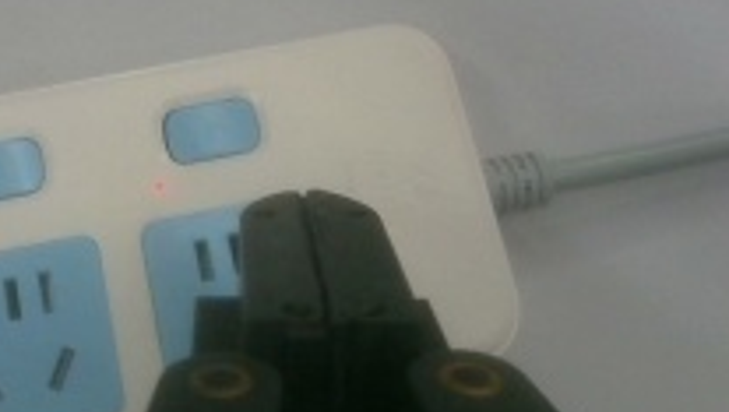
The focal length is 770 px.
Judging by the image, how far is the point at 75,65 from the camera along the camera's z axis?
0.573 feet

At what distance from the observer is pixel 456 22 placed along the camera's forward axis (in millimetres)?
195

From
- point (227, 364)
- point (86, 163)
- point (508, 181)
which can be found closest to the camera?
point (227, 364)

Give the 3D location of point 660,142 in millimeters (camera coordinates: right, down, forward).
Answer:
(63, -14, 180)

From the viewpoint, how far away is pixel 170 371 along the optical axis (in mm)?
73

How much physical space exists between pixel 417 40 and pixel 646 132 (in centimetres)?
7.0

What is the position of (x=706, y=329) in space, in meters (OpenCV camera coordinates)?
(0.076, 0.028, 0.188)

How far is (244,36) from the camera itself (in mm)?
184

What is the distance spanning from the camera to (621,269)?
7.37 inches

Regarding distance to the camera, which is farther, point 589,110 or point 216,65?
point 589,110

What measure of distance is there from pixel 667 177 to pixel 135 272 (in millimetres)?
128

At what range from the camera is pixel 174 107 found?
0.15m

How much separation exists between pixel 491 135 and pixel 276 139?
0.06 meters

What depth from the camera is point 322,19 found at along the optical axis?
0.19 metres

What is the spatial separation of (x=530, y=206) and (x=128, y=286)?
0.09 m

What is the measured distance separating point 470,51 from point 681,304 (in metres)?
0.08

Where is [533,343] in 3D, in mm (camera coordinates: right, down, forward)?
(37, 31, 179)

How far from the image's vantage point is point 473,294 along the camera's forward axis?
0.15 metres

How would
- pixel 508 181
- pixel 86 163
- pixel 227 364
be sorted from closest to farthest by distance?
pixel 227 364 → pixel 86 163 → pixel 508 181

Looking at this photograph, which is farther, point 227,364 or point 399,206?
point 399,206

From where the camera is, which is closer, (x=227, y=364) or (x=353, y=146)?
(x=227, y=364)

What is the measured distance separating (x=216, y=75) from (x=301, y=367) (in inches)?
3.32

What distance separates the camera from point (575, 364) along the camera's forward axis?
7.08 inches
